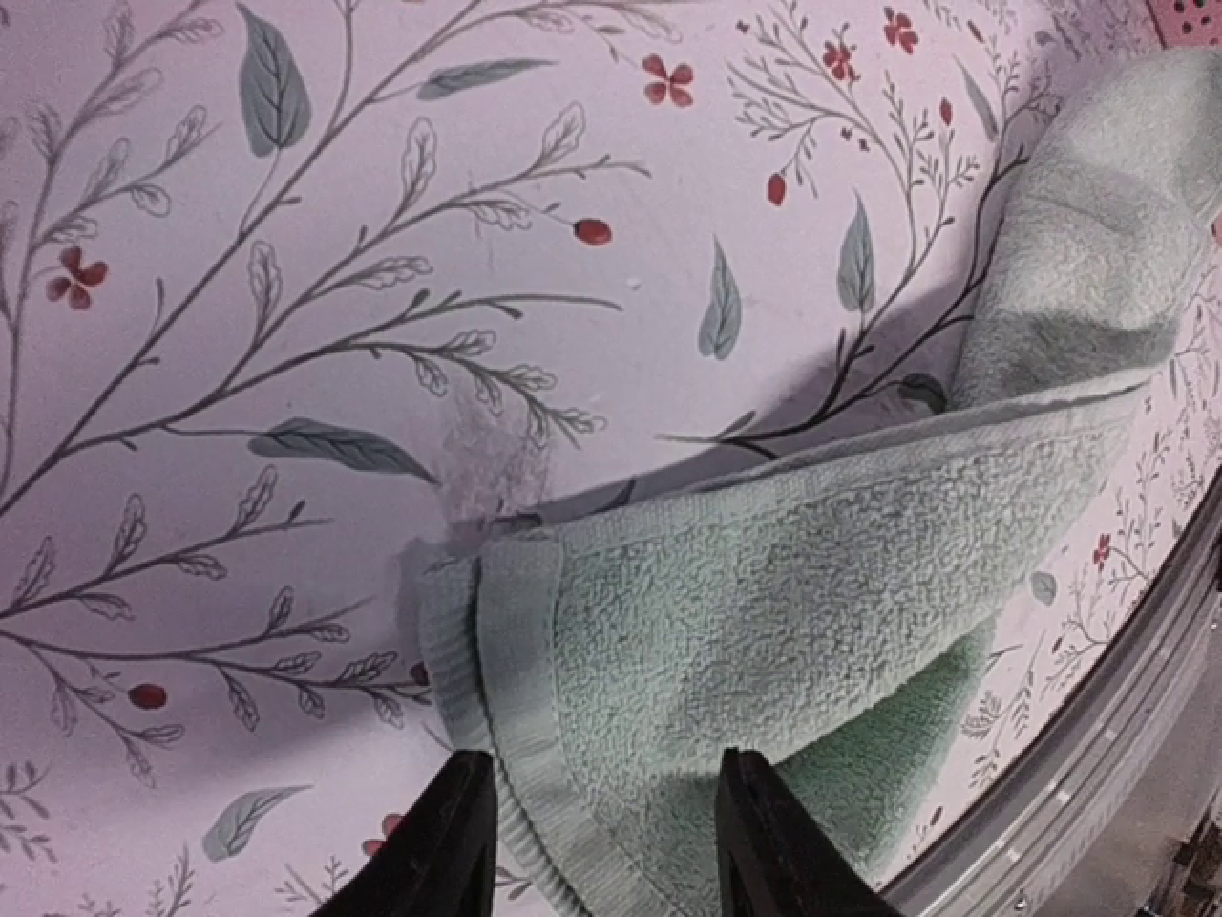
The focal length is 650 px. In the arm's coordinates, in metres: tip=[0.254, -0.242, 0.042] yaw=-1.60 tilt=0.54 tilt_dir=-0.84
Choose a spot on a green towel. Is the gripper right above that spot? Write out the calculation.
Green towel: at (795, 610)
Going straight down, the gripper lands at: (544, 700)
Gap right in the picture ≈ 0.051 m
Gap up in the picture ≈ 0.015 m
Picture right, in the arm's axes = (cos(yaw), sin(yaw)) = (cos(-1.60), sin(-1.60)) = (-0.029, -1.000)
Picture up, in the arm's axes = (-sin(yaw), cos(yaw)) = (1.000, -0.029)
Move = gap right × picture right + gap up × picture up = 0.051 × (-0.029, -1.000) + 0.015 × (1.000, -0.029) = (0.014, -0.051) m
Target = tip + move = (0.254, -0.242) + (0.014, -0.051) = (0.268, -0.293) m
Length of the move = √(0.014² + (-0.051)²) = 0.053 m
Lined up (within 0.02 m)? 0.053 ≥ 0.02, so no
